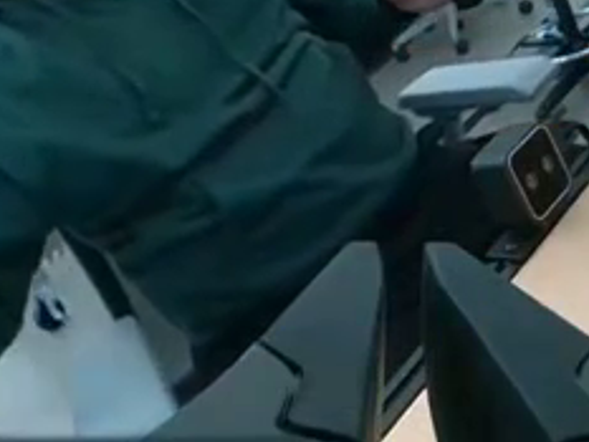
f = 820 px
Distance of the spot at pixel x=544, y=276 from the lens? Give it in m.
0.395
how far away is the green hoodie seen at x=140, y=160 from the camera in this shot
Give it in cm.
63.0
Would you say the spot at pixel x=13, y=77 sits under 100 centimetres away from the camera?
yes
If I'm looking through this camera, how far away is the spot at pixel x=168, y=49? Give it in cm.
64.7
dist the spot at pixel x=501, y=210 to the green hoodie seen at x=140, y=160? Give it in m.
0.298
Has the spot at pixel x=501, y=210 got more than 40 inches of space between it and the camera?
no
